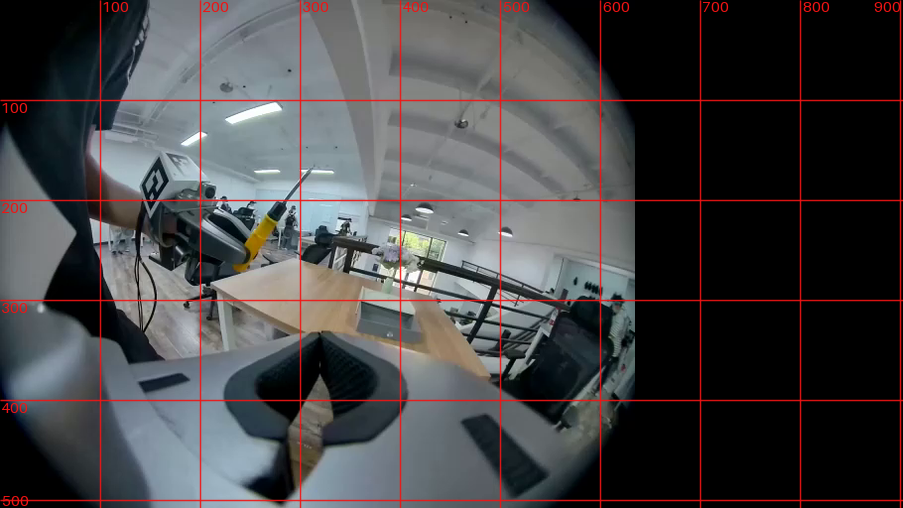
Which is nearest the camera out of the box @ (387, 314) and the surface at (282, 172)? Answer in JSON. {"estimate": "box @ (387, 314)"}
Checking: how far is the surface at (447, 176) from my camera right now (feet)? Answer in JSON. {"estimate_ft": 10.7}
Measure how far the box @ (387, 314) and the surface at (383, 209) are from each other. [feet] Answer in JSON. {"estimate_ft": 19.2}
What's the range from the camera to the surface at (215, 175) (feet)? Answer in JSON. {"estimate_ft": 14.2}
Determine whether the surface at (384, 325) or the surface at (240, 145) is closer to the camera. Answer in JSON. {"estimate": "surface at (384, 325)"}
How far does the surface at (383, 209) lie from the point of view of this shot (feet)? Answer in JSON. {"estimate_ft": 18.3}
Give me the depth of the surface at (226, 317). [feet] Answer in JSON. {"estimate_ft": 2.2}
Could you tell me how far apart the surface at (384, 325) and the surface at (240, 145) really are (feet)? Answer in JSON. {"estimate_ft": 19.7}
